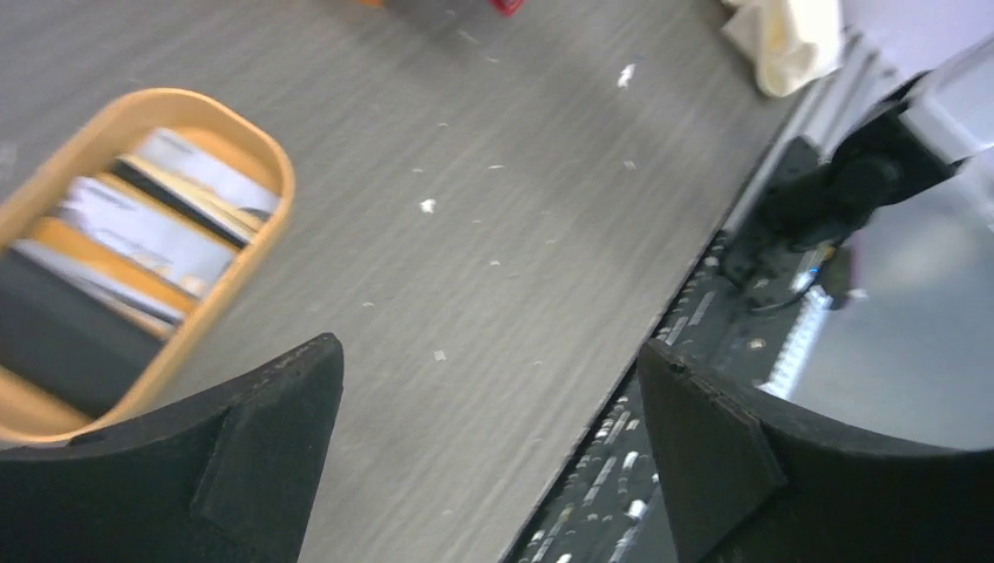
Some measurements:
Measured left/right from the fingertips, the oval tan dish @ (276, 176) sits 5.2 inches to the left.
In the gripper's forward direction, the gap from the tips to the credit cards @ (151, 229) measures 4.5 inches.
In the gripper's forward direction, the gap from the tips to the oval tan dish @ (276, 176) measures 6.5 inches.
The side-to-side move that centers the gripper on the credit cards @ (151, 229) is 7.2 inches to the left.
